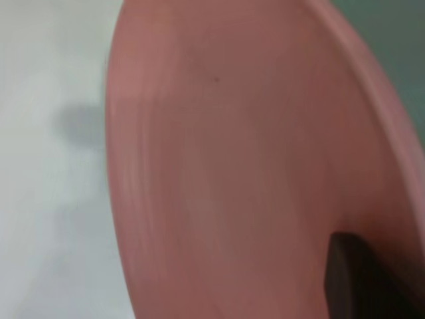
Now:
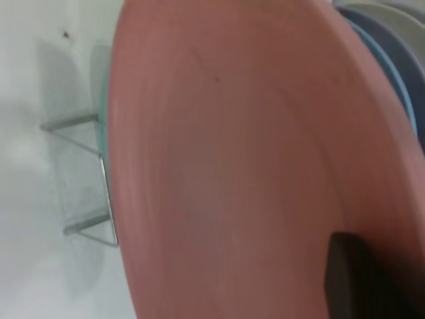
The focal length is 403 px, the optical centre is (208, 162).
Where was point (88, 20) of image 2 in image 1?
out of view
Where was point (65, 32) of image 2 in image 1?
out of view
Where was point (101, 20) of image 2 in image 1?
out of view
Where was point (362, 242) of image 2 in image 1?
on the gripper
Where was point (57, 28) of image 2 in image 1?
out of view
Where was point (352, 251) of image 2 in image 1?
on the gripper
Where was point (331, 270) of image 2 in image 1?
on the gripper
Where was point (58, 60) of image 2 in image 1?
out of view
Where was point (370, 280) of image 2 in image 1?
on the gripper
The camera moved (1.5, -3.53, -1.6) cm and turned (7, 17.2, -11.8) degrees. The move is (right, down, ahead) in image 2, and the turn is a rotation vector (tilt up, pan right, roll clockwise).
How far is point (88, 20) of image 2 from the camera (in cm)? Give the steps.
Match in image 1: out of view, so can't triangulate
Estimated depth ~ 33.2 cm
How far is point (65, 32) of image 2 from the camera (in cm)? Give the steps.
Match in image 1: out of view, so can't triangulate
Estimated depth ~ 32.2 cm
